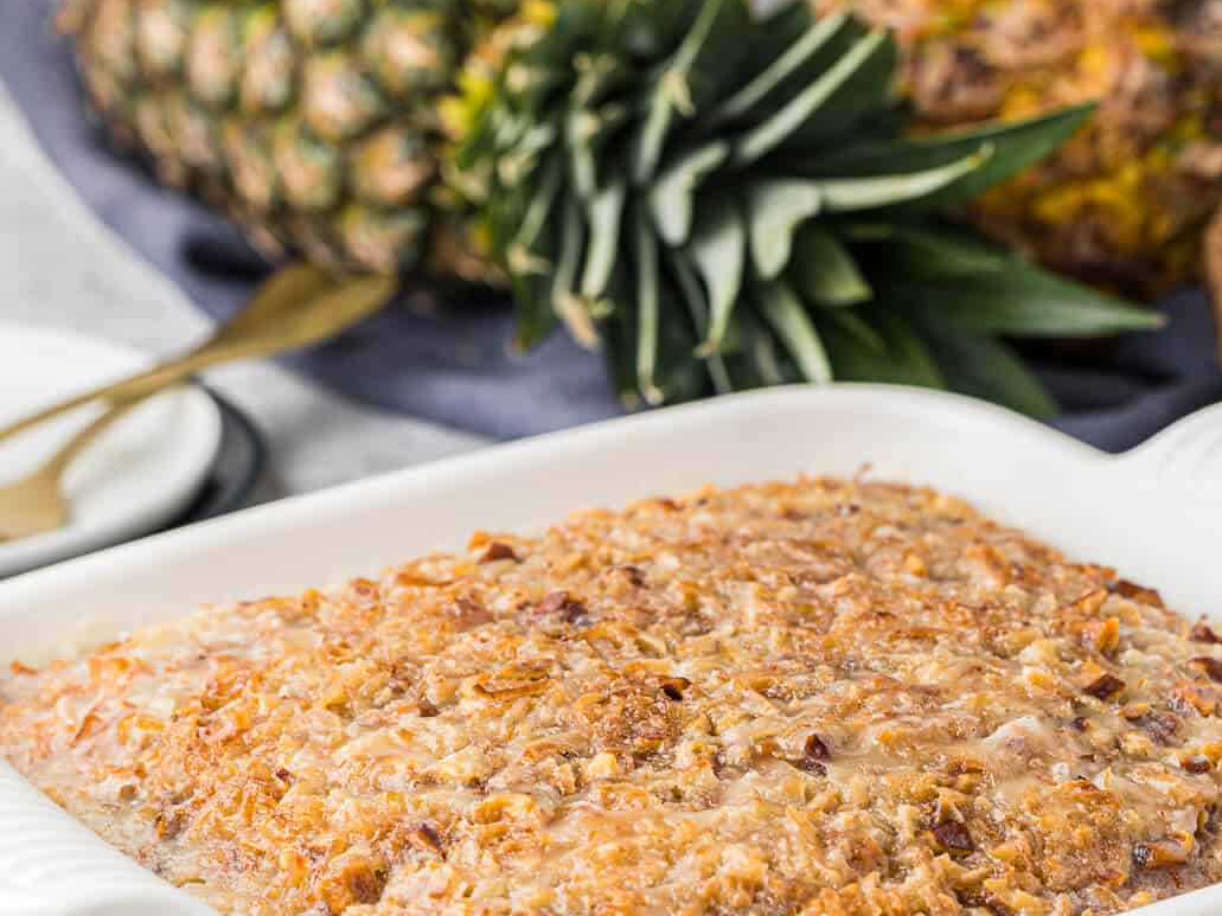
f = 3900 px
Query: Longest visible extent of the green pineapple crown at (x=744, y=203)? [centimetres] Tell me briefly.
Result: Approximately 14.1 centimeters.
Query: Let me know the depth of the green pineapple crown at (x=744, y=203). [centimetres] Answer in a sentence.
Result: The depth is 75.6 centimeters.
